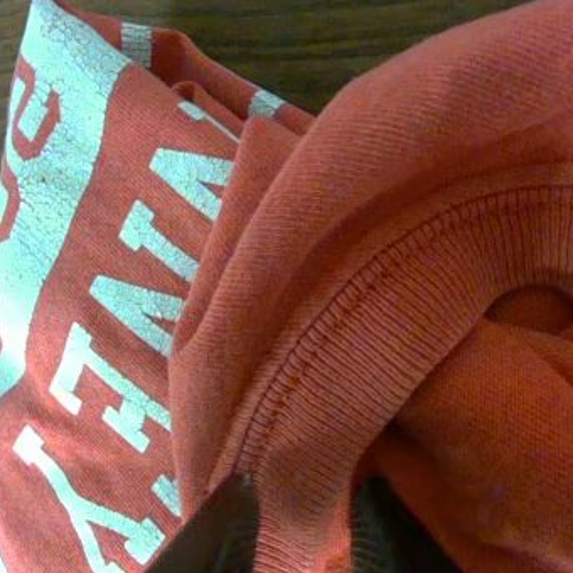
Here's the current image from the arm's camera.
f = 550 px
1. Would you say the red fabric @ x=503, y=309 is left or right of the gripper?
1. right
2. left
1
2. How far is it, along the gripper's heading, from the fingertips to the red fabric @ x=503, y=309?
0.8 cm
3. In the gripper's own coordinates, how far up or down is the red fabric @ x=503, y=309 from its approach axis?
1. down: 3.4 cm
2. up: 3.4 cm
2
